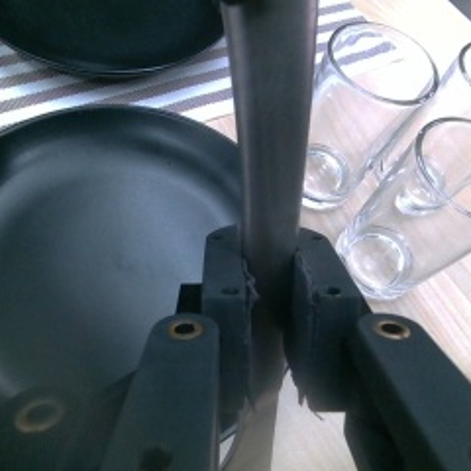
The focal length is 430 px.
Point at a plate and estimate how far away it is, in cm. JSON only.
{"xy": [99, 38], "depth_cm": 34.1}
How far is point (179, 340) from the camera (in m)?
0.07
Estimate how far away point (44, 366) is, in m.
0.21
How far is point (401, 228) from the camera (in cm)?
21.5
